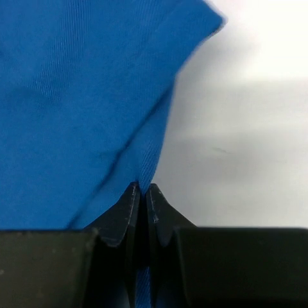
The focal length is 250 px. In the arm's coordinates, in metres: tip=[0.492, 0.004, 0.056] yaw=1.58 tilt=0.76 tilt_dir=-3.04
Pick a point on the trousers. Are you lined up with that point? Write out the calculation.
Trousers: pixel (49, 96)
Going straight down, the gripper lands at: (150, 171)
Gap right in the image ≈ -0.070 m
Gap up in the image ≈ 0.059 m
Image right, in the arm's axes = (cos(yaw), sin(yaw)) = (cos(1.58), sin(1.58)) = (-0.009, 1.000)
Image up, in the arm's axes = (-sin(yaw), cos(yaw)) = (-1.000, -0.009)
Move = gap right * image right + gap up * image up = -0.070 * (-0.009, 1.000) + 0.059 * (-1.000, -0.009) = (-0.058, -0.071) m
Target = tip + move = (0.492, 0.004) + (-0.058, -0.071) = (0.434, -0.067) m
Distance to move = sqrt((-0.058)^2 + (-0.071)^2) = 0.092 m
Lined up (within 0.02 m)? 0.092 >= 0.02, so no
